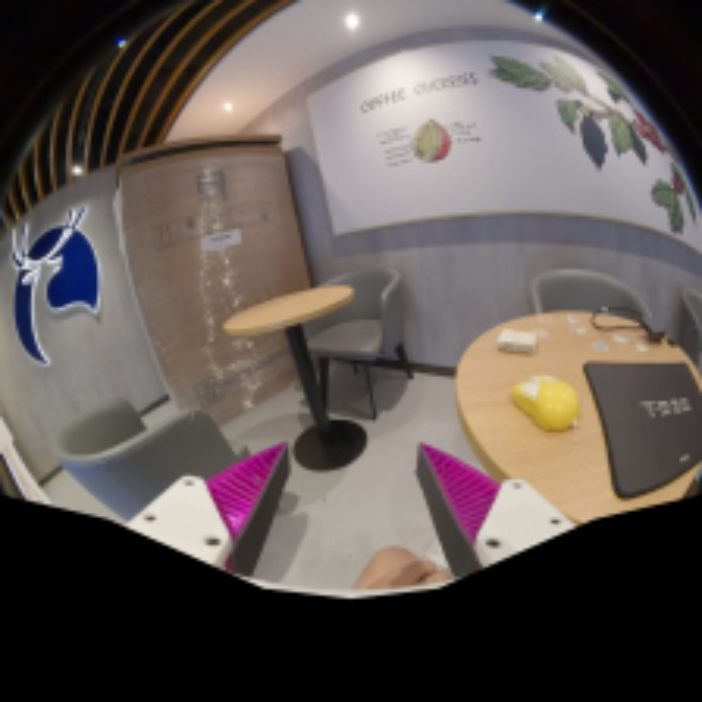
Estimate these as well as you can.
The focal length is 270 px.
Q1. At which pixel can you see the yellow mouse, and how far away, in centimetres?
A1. (550, 402), 22.5 centimetres

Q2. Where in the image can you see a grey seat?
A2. (142, 462)

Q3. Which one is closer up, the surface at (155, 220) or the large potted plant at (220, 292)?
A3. I don't see any large potted plant in this image.

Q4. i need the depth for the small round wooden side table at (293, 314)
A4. The distance between the lens and the small round wooden side table at (293, 314) is 90.9 centimetres.

